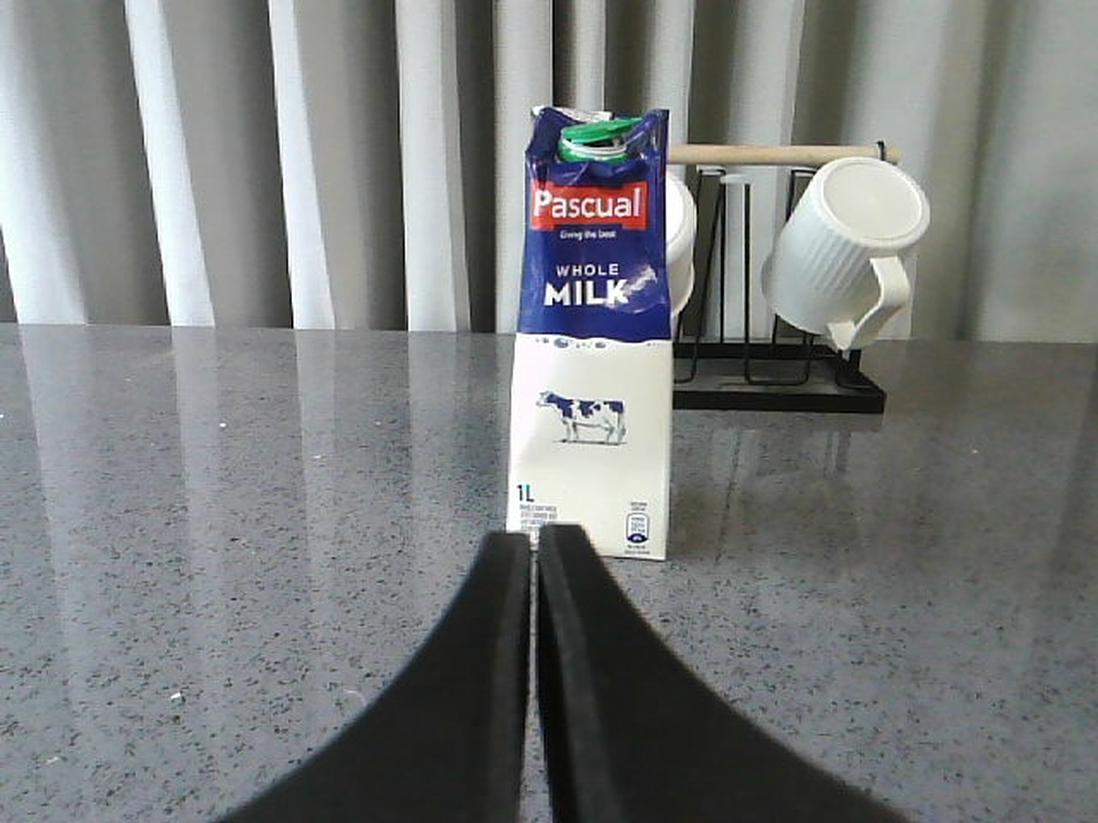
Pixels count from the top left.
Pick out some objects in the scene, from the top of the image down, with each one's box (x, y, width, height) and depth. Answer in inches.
- white curtain: [0, 0, 1098, 341]; 28.8 in
- milk carton: [508, 108, 165, 451]; 14.0 in
- white mug: [762, 158, 168, 192]; 20.8 in
- black metal dish rack: [674, 165, 213, 250]; 25.7 in
- white mug: [666, 175, 31, 142]; 20.5 in

